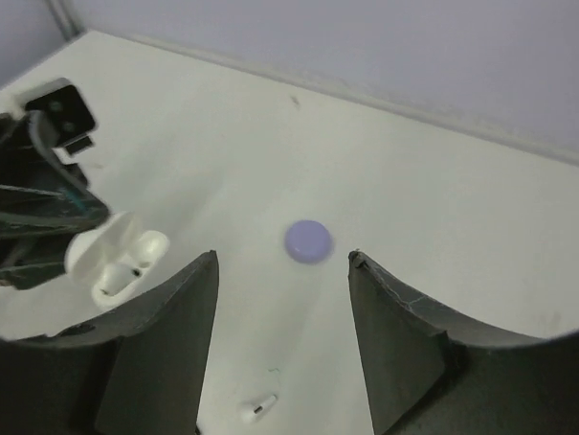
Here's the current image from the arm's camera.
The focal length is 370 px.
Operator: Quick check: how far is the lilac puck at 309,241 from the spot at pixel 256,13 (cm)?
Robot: About 35.0 centimeters.
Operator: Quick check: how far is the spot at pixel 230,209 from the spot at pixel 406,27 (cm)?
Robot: About 30.7 centimeters.
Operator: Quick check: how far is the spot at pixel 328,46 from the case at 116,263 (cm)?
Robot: About 44.5 centimeters.
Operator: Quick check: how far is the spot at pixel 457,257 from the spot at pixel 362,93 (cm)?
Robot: About 27.7 centimeters.
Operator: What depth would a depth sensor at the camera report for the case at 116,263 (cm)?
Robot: About 18.5 centimeters.
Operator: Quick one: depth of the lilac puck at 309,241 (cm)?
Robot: About 39.4 centimeters.
